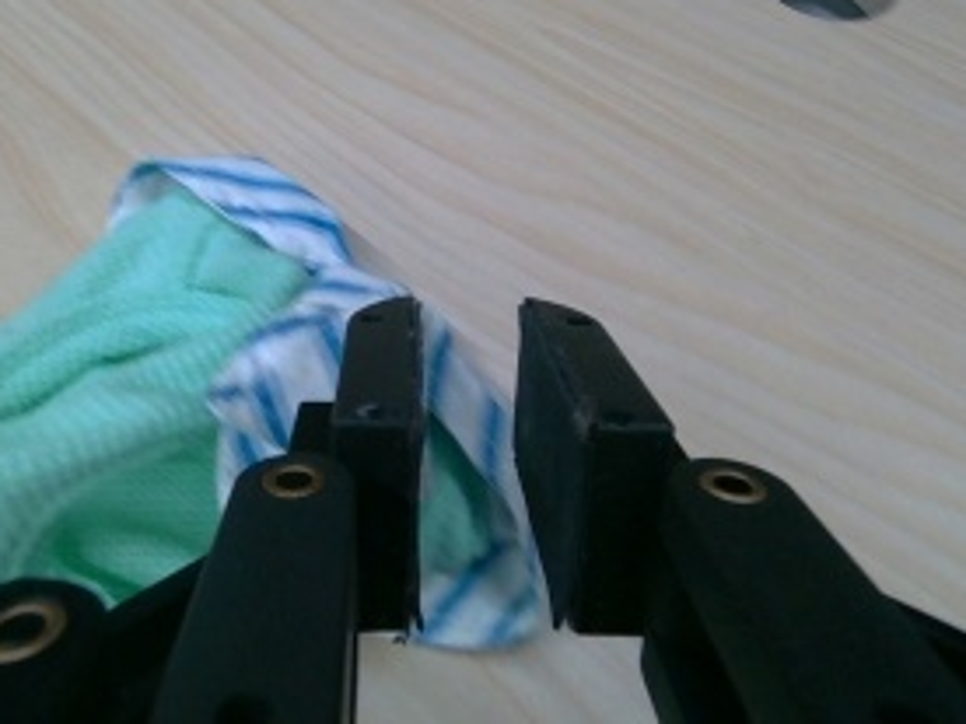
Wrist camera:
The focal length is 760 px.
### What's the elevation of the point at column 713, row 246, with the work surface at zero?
Approx. 0.000 m

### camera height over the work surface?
Approx. 0.175 m

